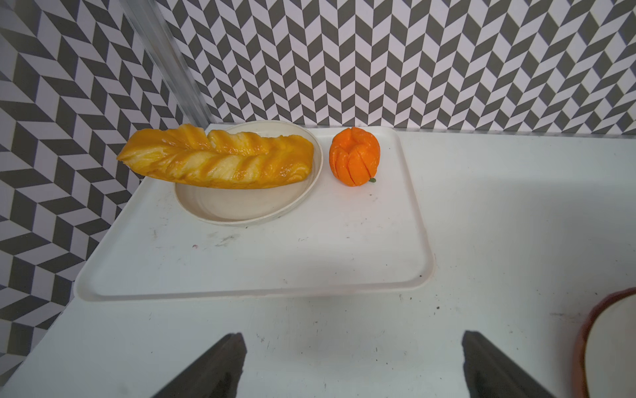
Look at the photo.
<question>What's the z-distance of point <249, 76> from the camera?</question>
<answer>Looks like 40.3 centimeters.</answer>
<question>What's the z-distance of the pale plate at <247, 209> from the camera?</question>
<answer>Looks like 29.9 centimeters.</answer>
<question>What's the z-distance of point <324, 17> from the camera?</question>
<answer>Looks like 33.1 centimeters.</answer>
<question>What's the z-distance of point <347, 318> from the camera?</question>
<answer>Looks like 21.4 centimeters.</answer>
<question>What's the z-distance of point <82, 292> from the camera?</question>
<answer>Looks like 23.0 centimeters.</answer>
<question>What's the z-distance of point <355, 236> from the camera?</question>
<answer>Looks like 26.8 centimeters.</answer>
